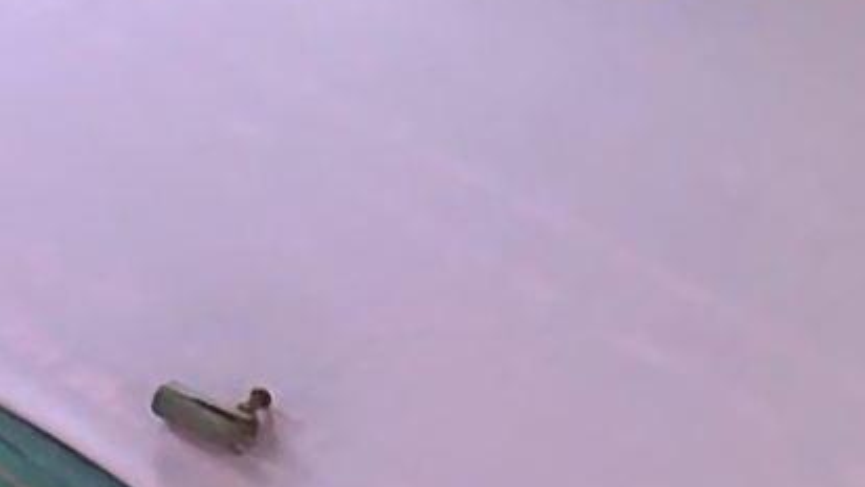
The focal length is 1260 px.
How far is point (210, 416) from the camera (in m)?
0.685
